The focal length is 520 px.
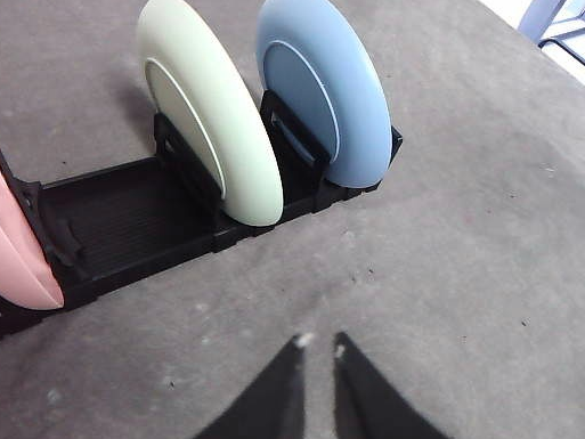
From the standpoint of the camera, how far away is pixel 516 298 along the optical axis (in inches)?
21.13

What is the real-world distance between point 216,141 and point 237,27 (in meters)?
0.417

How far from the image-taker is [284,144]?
1.829 ft

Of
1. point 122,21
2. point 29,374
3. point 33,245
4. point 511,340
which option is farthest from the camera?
point 122,21

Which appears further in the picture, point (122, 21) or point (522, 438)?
point (122, 21)

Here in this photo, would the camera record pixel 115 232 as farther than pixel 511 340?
No

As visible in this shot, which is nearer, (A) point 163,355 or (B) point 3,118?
(A) point 163,355

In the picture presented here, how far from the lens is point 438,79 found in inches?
30.52

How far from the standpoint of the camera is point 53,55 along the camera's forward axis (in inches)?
23.32

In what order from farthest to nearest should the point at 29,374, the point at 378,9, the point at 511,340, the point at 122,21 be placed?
the point at 378,9 > the point at 122,21 > the point at 511,340 > the point at 29,374

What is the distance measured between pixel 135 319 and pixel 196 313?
48 mm

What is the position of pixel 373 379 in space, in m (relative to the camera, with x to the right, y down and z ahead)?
(0.015, 0.030, 0.097)

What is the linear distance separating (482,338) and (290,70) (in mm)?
311

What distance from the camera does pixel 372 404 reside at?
0.087 metres

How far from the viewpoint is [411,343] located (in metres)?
0.467

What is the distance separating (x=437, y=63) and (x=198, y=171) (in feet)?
1.701

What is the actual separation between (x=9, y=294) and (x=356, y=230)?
32.6 centimetres

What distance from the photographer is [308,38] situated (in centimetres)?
40.9

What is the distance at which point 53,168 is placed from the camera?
49.6 cm

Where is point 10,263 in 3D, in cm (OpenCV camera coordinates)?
(-15.3, 2.4, 29.2)

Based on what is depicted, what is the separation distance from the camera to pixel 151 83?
0.442 metres

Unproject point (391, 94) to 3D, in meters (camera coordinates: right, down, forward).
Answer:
(0.139, -0.175, 0.719)

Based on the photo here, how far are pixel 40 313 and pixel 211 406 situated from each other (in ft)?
0.476
